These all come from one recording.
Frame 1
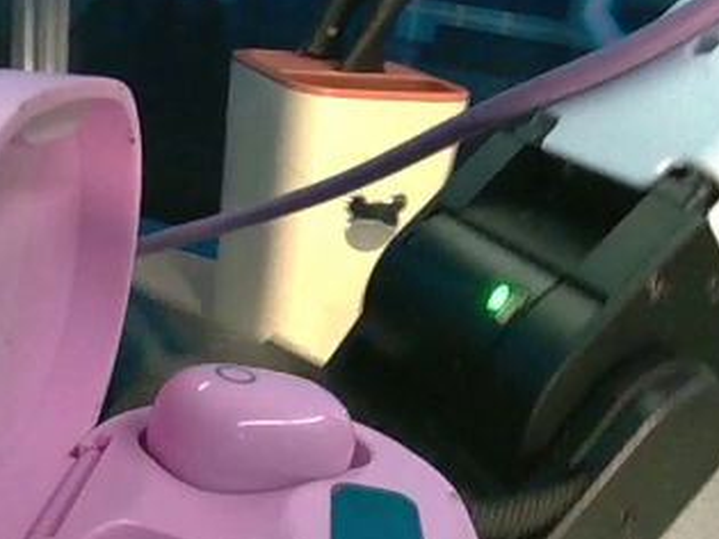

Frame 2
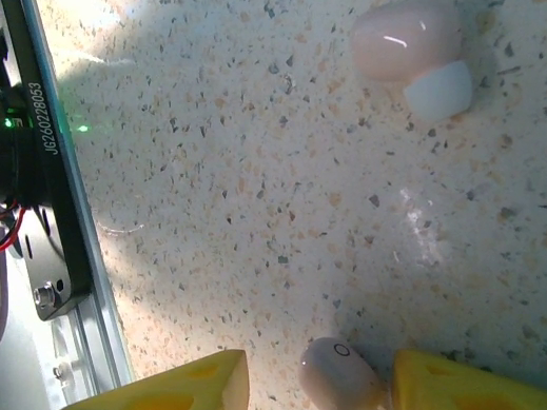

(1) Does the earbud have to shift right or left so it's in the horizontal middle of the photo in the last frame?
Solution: left
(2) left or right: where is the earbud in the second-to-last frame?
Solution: left
